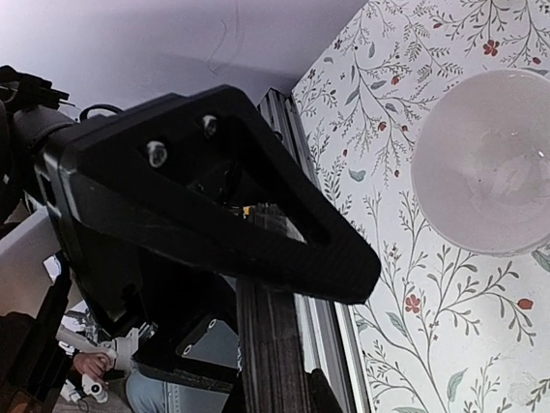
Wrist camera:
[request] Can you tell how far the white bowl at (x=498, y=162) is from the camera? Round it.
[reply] approx. 8 inches
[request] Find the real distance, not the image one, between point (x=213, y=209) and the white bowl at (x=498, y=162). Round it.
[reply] approx. 8 inches
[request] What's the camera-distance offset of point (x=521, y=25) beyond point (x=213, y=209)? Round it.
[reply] approx. 5 inches
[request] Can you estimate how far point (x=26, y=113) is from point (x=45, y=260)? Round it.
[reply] approx. 4 inches
